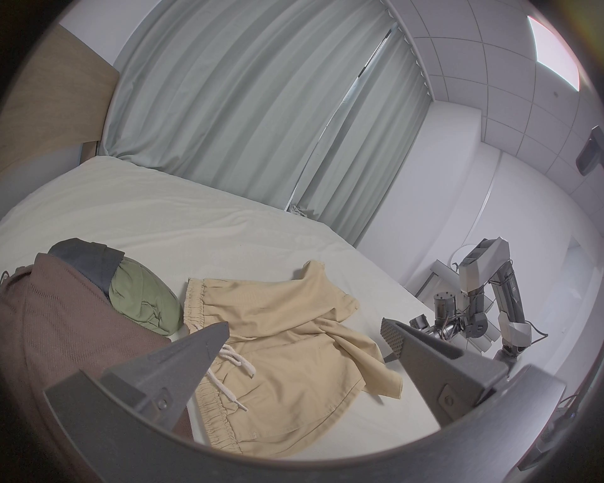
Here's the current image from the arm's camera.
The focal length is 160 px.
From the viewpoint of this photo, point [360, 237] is 230 cm away.
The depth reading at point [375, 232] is 221 cm.
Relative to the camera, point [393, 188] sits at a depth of 205 cm.
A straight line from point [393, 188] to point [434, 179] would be 62 cm long.
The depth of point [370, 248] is 225 cm.
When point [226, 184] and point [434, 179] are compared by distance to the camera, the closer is point [226, 184].
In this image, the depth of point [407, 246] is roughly 201 cm.
